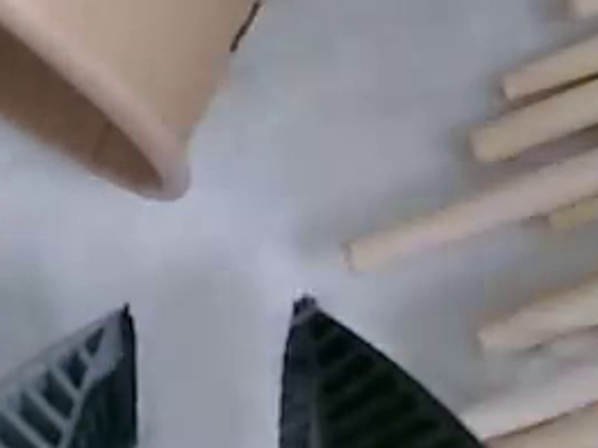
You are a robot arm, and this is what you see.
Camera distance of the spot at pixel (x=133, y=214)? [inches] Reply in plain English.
From the viewpoint of this photo, the spot at pixel (x=133, y=214) is 5.4 inches away.

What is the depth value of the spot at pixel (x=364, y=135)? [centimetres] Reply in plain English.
The z-distance from the camera to the spot at pixel (x=364, y=135) is 13.7 centimetres.

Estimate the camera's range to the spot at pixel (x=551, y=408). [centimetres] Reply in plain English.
The spot at pixel (x=551, y=408) appears at a camera distance of 12.6 centimetres.

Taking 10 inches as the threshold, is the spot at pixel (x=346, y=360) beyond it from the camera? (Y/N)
N.

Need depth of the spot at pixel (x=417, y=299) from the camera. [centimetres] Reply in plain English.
The camera is separated from the spot at pixel (x=417, y=299) by 13.6 centimetres.

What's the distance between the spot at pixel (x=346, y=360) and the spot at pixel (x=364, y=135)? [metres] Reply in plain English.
The spot at pixel (x=364, y=135) lies at a distance from the spot at pixel (x=346, y=360) of about 0.033 metres.

